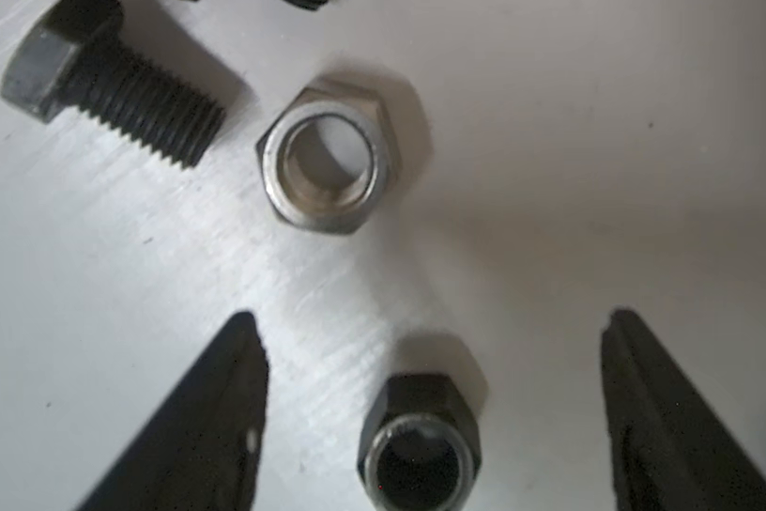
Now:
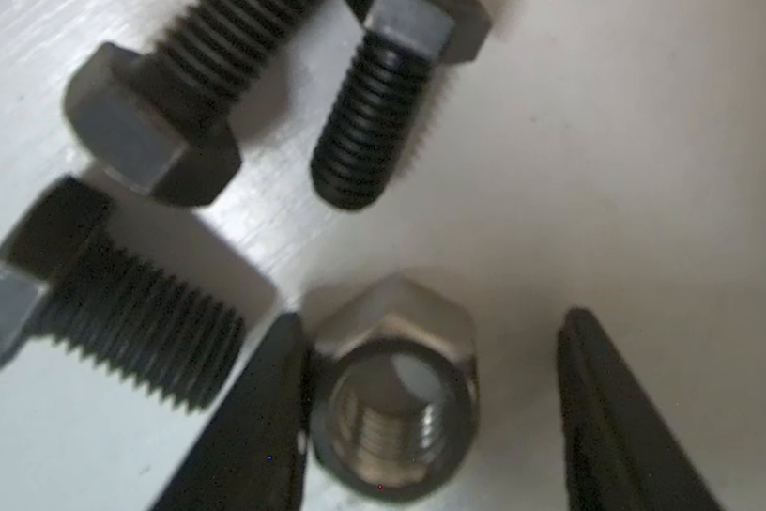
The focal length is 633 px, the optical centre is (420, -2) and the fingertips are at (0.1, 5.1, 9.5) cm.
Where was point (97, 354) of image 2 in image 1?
[112, 117]
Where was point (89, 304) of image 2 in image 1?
[105, 75]
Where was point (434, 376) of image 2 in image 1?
[356, 139]
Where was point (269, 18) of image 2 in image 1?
out of view
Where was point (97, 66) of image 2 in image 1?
out of view
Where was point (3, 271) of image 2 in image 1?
[42, 33]
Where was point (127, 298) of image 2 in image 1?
[133, 74]
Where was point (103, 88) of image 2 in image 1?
out of view
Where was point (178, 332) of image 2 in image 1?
[172, 104]
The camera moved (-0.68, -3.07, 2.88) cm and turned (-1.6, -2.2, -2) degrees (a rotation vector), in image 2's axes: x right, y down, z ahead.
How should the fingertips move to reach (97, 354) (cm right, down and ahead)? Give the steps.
Same point in image 1: (112, 117)
Lens distortion: small
With the camera's turn undone = (112, 117) rotated by (1.6, 2.2, 2) degrees = (139, 87)
Shift in y = 87 - 354 = -267 px
Pixels from centre = 87 - (-2) = 89 px
Depth = (focal length · move down - pixels from centre · move ahead) / shift = (633 · (-3.07) - 89 · 2.88) / (-267) = (-1943.31 - 256.32) / (-267) = -2199.63 / (-267) = 8.2 cm
Right of the camera ≈ -4.2 cm
Down from the camera ≈ 4.3 cm
Offset = (right, down, depth) - fingertips = (-4.2, 4.3, 8.2) - (0.1, 5.1, 9.5) = (-4.3, -0.8, -1.3) cm
Between the fingers? maybe
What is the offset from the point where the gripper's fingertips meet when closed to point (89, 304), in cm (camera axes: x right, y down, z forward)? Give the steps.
Same point in image 1: (105, 75)
Lens distortion: small
With the camera's turn undone = (105, 75) rotated by (1.6, 2.2, 2) degrees = (133, 46)
Shift in y = 46 - 304 = -258 px
Pixels from centre = 46 - (-2) = 48 px
Depth = (focal length · move down - pixels from centre · move ahead) / shift = (633 · (-3.07) - 48 · 2.88) / (-258) = (-1943.31 - 138.24) / (-258) = -2081.55 / (-258) = 8.1 cm
Right of the camera ≈ -4.2 cm
Down from the camera ≈ 3.7 cm
Offset = (right, down, depth) - fingertips = (-4.2, 3.7, 8.1) - (0.1, 5.1, 9.5) = (-4.3, -1.4, -1.4) cm
Between the fingers? no
